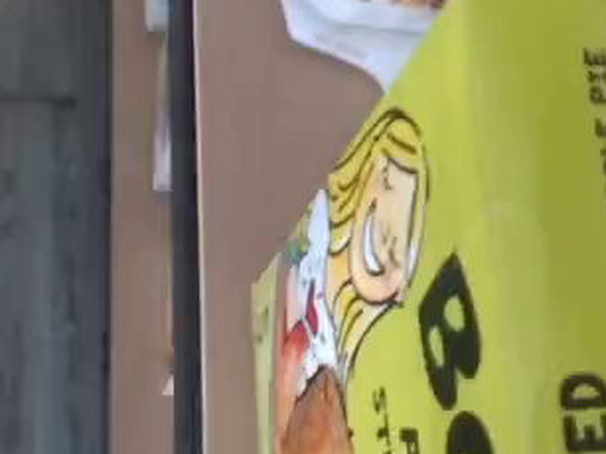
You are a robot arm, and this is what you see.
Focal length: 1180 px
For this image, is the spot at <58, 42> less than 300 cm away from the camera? yes
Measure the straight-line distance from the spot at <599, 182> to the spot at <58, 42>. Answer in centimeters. It's about 102.9 cm.
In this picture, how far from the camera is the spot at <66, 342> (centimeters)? Close to 103.9 cm.
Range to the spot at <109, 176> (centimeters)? I'd estimate 110.4 cm.
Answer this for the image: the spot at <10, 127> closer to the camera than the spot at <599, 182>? no
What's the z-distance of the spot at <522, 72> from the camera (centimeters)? About 17.4 cm from the camera.
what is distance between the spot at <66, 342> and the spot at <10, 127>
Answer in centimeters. roughly 21.1 cm
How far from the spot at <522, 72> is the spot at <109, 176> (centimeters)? I get 95.3 cm.
